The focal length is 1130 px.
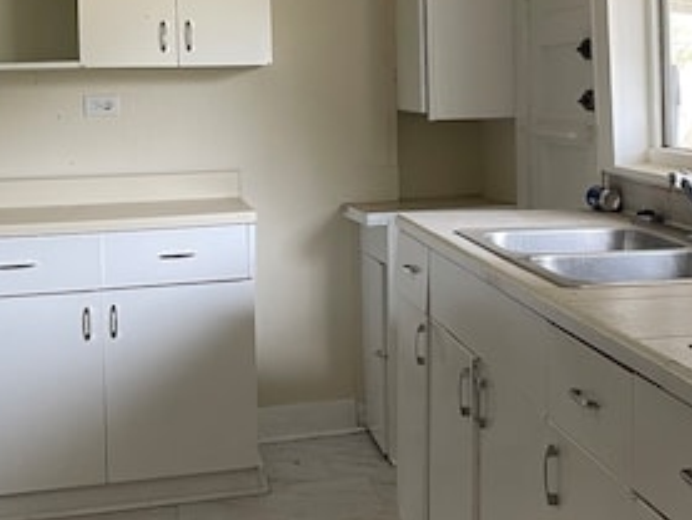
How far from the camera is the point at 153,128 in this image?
4.19 meters

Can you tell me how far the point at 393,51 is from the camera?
430cm

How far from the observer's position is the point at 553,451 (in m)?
1.95

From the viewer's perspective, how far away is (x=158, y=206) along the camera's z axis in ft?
13.4

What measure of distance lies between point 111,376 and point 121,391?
0.19ft

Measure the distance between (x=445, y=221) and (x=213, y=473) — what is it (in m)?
1.36

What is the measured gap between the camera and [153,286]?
3713mm

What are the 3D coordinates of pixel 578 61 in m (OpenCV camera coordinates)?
(0.69, -0.59, 3.26)

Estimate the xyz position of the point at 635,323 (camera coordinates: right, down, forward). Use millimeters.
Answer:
(436, 96, 1684)

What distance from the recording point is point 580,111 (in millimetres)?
3265

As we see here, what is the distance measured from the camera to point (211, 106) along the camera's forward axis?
4.21 meters

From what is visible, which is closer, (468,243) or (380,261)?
(468,243)

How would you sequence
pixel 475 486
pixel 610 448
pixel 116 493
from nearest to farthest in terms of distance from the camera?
1. pixel 610 448
2. pixel 475 486
3. pixel 116 493

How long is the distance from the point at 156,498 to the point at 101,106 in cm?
138

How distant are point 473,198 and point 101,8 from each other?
60.9 inches

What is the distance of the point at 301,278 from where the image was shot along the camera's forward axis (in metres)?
4.37

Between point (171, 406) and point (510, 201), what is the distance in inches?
52.8

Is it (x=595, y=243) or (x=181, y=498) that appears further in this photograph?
(x=181, y=498)

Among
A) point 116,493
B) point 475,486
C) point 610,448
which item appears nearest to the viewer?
point 610,448

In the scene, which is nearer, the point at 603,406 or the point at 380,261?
the point at 603,406

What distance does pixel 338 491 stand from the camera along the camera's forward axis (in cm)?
384

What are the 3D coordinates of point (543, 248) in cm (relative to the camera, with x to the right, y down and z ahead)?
(47, -3, 264)

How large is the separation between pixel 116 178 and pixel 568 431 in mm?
2655
